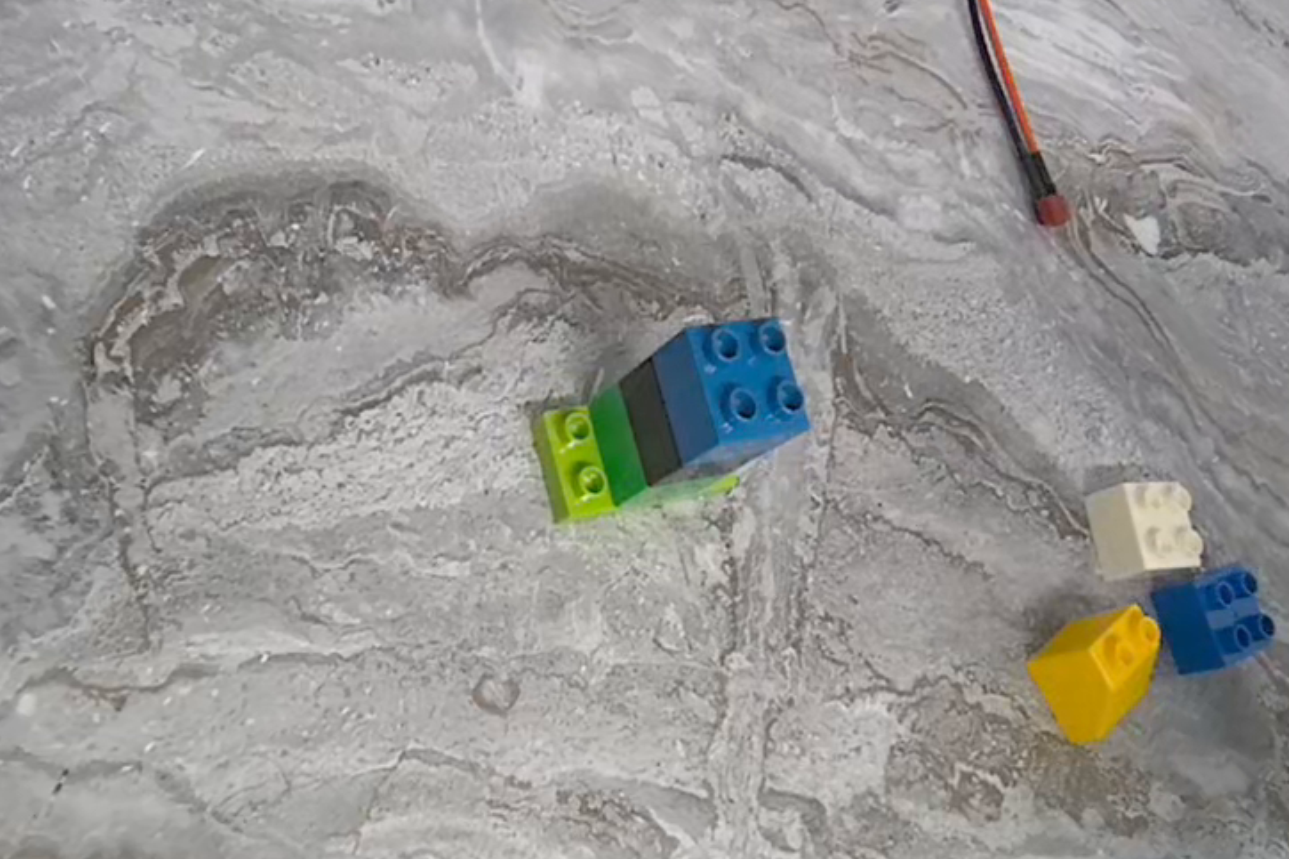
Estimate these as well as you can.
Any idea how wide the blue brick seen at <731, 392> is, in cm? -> 3.7 cm.
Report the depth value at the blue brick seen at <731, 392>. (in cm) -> 31.8 cm.
